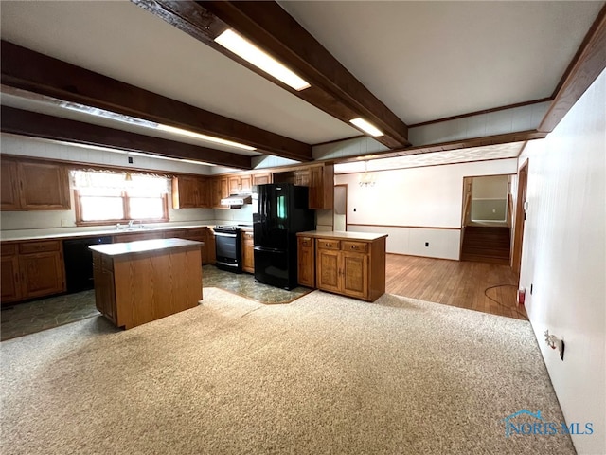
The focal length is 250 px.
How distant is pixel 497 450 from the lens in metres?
1.39

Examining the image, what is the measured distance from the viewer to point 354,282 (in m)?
3.56

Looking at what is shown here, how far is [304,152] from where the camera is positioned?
4.11 meters

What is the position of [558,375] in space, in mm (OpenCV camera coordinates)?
(1813, 1053, 1758)

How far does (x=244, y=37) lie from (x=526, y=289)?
13.2 ft

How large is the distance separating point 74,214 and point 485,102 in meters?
6.27

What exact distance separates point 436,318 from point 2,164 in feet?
20.5

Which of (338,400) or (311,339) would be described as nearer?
(338,400)

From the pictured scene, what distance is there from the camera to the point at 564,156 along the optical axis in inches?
76.1

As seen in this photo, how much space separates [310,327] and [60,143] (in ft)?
15.7

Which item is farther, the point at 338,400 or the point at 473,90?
the point at 473,90

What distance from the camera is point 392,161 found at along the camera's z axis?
5551mm

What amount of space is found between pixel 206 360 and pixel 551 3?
326cm

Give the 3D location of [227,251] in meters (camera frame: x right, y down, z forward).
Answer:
(-1.60, 0.51, 5.27)

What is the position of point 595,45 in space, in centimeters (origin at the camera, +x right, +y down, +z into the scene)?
(134, -83, 114)

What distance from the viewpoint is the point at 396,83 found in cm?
211

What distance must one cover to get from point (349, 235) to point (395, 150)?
1376 mm

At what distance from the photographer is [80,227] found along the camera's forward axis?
4438mm

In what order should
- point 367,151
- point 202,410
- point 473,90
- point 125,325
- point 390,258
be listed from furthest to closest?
point 390,258 > point 367,151 > point 125,325 > point 473,90 > point 202,410

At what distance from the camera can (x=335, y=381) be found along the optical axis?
6.32ft

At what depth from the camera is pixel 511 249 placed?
219 inches

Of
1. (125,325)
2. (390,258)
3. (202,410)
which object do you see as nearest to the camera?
(202,410)

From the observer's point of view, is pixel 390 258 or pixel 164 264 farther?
pixel 390 258
